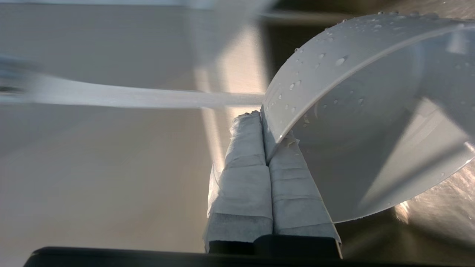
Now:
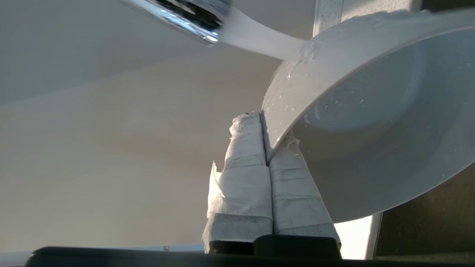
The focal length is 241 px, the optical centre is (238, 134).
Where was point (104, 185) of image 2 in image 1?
out of view
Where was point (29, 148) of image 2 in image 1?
out of view
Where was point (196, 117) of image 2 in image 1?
[109, 183]
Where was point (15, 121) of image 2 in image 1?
out of view
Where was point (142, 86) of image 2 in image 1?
[37, 165]
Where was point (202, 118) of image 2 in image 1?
[116, 182]
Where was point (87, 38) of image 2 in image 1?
out of view
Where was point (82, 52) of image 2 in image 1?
out of view
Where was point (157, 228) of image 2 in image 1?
out of view
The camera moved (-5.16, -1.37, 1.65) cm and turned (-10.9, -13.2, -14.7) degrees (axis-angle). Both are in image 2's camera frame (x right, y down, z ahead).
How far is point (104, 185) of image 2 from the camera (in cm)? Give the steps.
Match in image 1: out of view, so can't triangulate
Depth: about 46.0 cm
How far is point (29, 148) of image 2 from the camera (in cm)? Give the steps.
Match in image 1: out of view, so can't triangulate
Depth: about 43.0 cm
